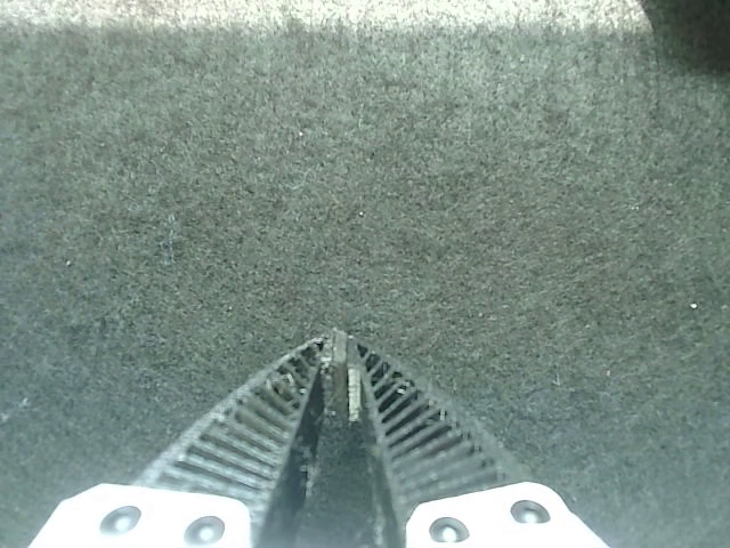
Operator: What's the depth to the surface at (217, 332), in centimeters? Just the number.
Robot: 15.2
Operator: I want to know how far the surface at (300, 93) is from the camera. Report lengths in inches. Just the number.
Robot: 6.2
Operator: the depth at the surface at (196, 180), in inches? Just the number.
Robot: 6.2
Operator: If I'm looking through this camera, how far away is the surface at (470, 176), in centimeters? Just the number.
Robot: 14.9
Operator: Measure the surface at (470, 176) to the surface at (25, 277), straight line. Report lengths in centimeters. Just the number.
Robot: 13.9
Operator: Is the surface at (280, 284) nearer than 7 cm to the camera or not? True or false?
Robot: False.
